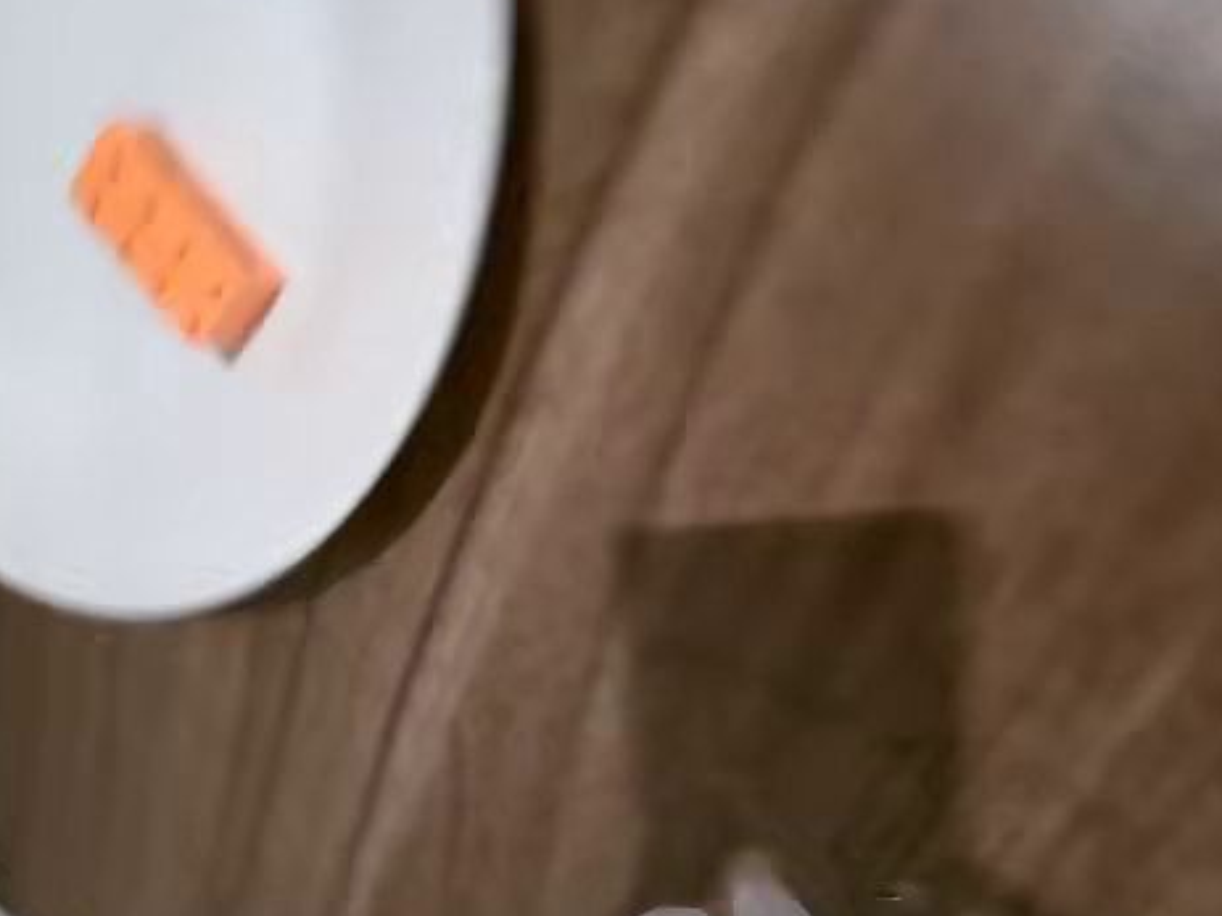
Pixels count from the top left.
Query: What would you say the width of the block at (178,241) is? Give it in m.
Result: 0.022 metres.
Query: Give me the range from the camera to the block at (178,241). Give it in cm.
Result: 16.3 centimetres.
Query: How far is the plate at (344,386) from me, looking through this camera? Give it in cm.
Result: 15.7 centimetres.
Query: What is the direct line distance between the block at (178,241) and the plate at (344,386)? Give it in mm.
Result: 41 millimetres.
